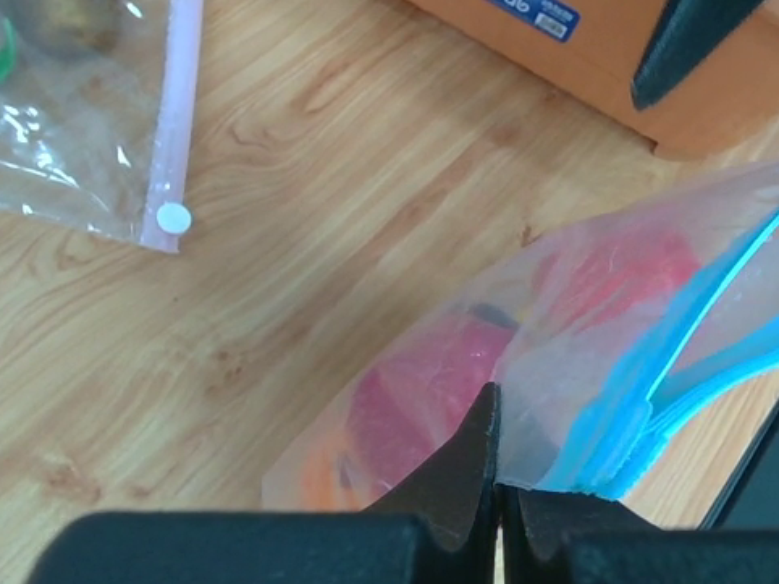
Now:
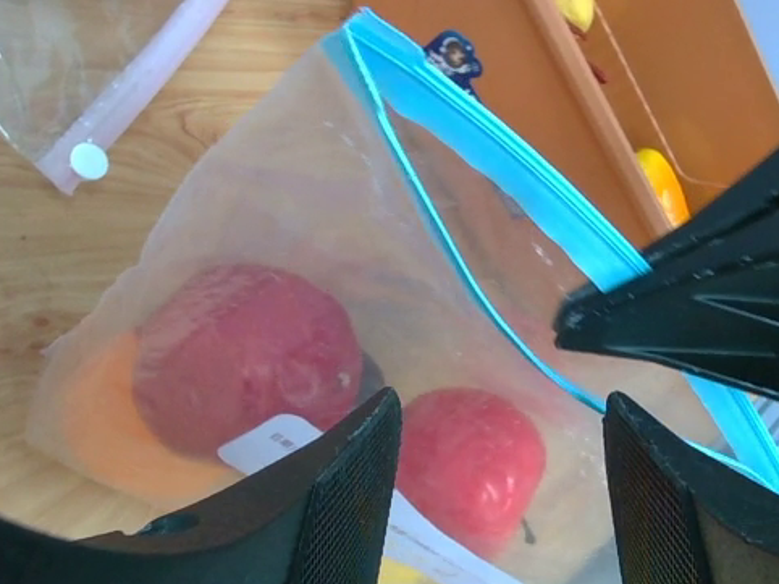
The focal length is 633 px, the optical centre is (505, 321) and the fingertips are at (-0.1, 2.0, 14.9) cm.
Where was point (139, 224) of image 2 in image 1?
[251, 240]
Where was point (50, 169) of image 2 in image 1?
[151, 240]
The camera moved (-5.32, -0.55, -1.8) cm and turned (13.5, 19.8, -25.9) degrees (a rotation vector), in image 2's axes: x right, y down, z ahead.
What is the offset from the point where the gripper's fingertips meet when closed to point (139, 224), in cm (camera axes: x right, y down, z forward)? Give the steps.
Match in image 1: (251, 240)
Lens distortion: small
Corrected for the turn = (251, 240) rotated by (-13.5, -19.8, 25.9) degrees = (6, 207)
Shift in x = 6 - 139 = -133 px
Pixels from centre = 6 - 505 = -499 px
Depth = (focal length · move right - pixels from centre · move ahead) / shift = (633 · (-5.32) - (-499) · (-1.8)) / (-133) = (-3367.56 - 898.2) / (-133) = -4265.76 / (-133) = 32.1 cm
Right of the camera ≈ -18.8 cm
Down from the camera ≈ -5.0 cm
Offset = (right, down, depth) - fingertips = (-18.8, -5.0, 32.1) - (-0.1, 2.0, 14.9) = (-18.7, -7.0, 17.2) cm
Between the fingers? no
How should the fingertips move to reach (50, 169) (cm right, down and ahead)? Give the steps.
Match in image 1: (151, 240)
Lens distortion: small
Corrected for the turn = (151, 240) rotated by (-13.5, -19.8, 25.9) degrees = (-126, 143)
Shift in x = -126 - 50 = -176 px
Pixels from centre = -126 - 505 = -631 px
Depth = (focal length · move right - pixels from centre · move ahead) / shift = (633 · (-5.32) - (-631) · (-1.8)) / (-176) = (-3367.56 - 1135.8) / (-176) = -4503.36 / (-176) = 25.6 cm
Right of the camera ≈ -18.7 cm
Down from the camera ≈ -6.3 cm
Offset = (right, down, depth) - fingertips = (-18.7, -6.3, 25.6) - (-0.1, 2.0, 14.9) = (-18.6, -8.3, 10.7) cm
Between the fingers? no
